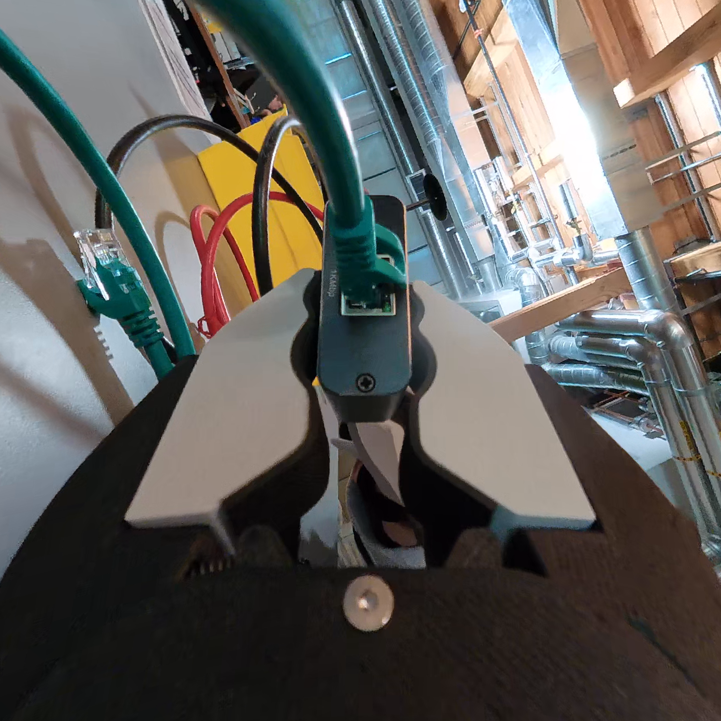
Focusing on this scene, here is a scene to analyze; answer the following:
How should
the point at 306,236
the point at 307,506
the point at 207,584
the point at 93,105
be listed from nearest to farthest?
the point at 207,584, the point at 307,506, the point at 93,105, the point at 306,236

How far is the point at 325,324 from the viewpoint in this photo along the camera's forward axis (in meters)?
0.102

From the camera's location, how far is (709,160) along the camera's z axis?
2.473m

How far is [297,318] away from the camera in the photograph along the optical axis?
0.106m

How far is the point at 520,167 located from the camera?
15.077 ft

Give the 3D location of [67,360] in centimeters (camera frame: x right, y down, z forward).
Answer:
(-7.8, -0.1, 11.8)

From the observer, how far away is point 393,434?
17.9cm

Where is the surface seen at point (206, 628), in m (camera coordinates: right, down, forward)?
(-0.017, 0.030, 0.052)

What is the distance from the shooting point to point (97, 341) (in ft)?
0.441

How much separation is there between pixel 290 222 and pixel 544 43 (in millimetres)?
2951

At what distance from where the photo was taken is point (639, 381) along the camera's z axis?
320.6 cm

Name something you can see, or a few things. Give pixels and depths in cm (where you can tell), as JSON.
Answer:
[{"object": "green cord", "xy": [350, 241]}, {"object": "dark switch", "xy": [364, 347], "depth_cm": 10.0}]

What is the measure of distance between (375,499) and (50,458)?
0.175 metres

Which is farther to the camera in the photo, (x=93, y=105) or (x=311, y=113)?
(x=93, y=105)

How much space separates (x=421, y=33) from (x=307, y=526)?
18.537 feet

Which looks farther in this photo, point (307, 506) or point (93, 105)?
point (93, 105)

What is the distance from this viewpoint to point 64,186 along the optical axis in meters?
0.149

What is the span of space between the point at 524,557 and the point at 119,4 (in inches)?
19.48
